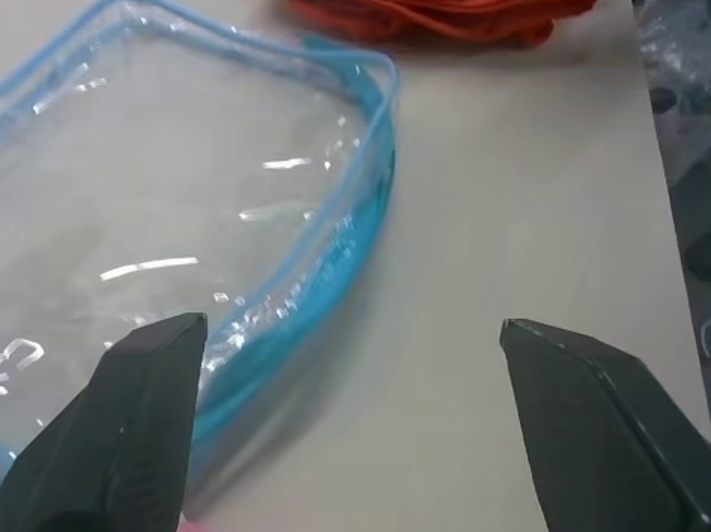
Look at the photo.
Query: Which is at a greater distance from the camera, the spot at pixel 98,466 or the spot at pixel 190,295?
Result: the spot at pixel 190,295
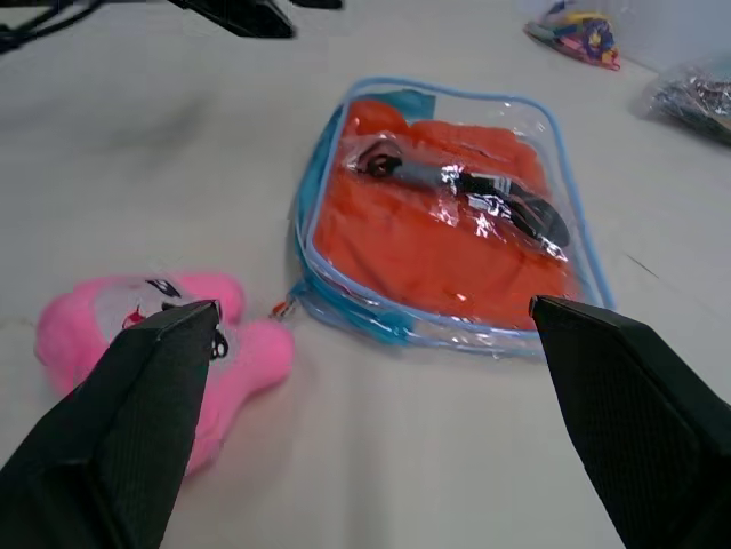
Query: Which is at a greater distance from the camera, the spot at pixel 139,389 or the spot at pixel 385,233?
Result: the spot at pixel 385,233
